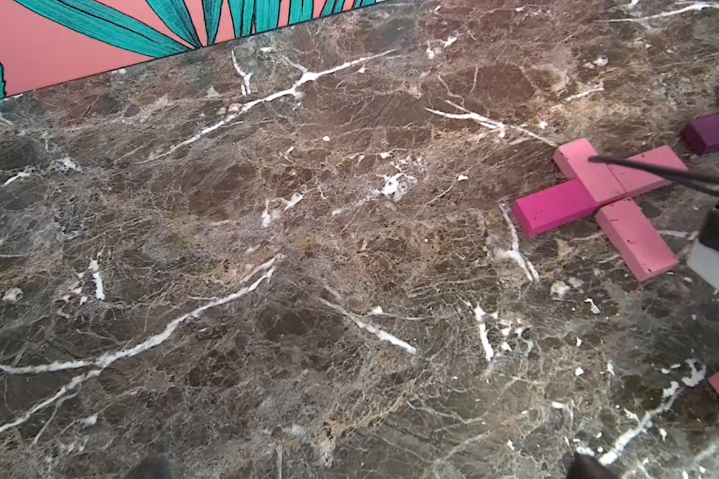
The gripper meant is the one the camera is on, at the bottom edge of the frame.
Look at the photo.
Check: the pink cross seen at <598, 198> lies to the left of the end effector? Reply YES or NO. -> NO
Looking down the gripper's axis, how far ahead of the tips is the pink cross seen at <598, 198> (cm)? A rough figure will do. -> Estimated 26 centimetres.
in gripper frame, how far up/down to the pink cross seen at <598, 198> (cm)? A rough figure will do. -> Go 4 centimetres down.
